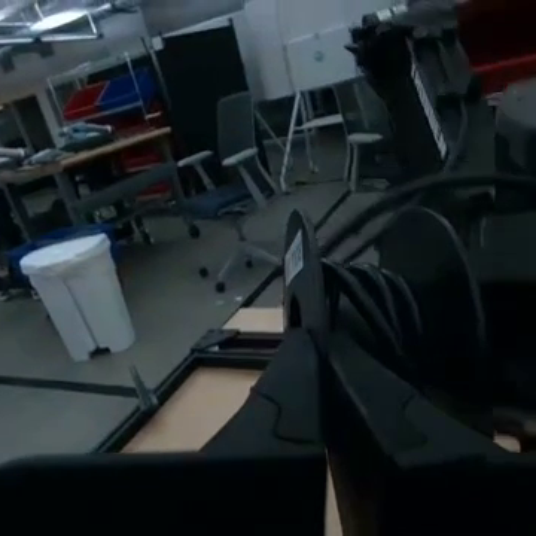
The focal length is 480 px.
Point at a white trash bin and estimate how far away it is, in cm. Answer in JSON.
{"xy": [67, 268], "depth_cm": 240.0}
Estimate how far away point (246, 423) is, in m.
0.065
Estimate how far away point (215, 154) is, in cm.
340.3
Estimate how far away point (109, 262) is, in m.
2.555
